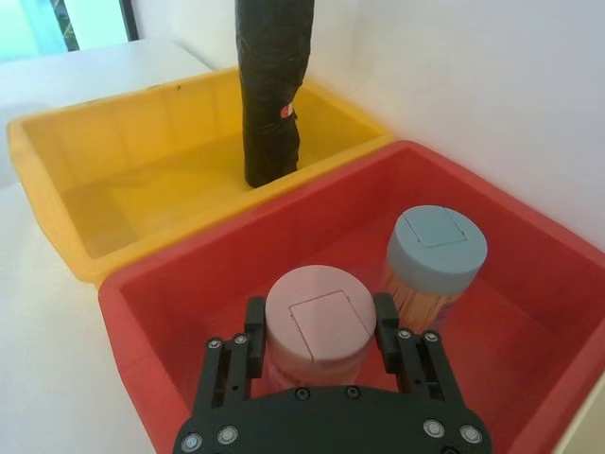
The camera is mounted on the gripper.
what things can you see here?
two bins, two lidded jars, a black-wrapped post, the gripper
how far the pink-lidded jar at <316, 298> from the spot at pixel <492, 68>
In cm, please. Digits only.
18.5
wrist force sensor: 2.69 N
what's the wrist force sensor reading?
2.69 N
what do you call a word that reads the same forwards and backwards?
it's called a palindrome.
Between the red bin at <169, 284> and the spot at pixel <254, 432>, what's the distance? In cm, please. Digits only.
13.1
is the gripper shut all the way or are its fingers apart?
fingers apart, around a jar lid
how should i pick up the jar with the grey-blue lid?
grip the sides of the lid gently and lift straight up
